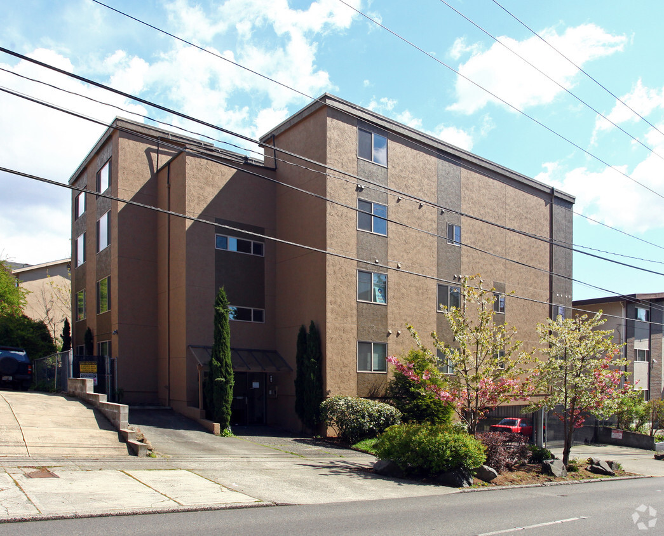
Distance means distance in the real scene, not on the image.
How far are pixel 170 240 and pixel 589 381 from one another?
16420 millimetres

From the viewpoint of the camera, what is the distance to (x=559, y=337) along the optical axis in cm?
2017

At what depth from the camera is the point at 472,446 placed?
14.8 meters

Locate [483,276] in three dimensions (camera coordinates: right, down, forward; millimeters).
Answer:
(7391, 417, 28906)

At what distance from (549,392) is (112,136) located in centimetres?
2034

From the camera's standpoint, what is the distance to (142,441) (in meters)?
15.6

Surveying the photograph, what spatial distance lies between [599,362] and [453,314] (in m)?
5.32

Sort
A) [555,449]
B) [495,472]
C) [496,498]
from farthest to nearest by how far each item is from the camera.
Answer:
[555,449]
[495,472]
[496,498]

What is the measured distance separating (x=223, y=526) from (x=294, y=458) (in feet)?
27.6

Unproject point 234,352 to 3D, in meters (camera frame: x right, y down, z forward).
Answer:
(-3.80, 3.31, 23.19)

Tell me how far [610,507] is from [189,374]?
49.1 feet

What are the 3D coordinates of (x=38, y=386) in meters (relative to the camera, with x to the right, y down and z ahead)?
(-11.59, 4.68, 23.45)

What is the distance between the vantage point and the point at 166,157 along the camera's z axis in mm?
26156

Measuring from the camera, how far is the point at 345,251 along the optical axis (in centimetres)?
2302

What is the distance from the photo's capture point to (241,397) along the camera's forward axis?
78.1 ft

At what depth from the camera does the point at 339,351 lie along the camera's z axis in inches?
883

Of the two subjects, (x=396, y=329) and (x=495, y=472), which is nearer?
(x=495, y=472)

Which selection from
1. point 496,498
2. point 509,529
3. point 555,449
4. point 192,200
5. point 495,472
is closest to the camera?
point 509,529

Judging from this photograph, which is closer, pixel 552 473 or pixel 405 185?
pixel 552 473

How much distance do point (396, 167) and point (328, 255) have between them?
5661 millimetres

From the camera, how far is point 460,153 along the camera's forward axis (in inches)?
1115

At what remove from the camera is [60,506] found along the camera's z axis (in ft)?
30.1

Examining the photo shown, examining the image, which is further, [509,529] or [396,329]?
[396,329]
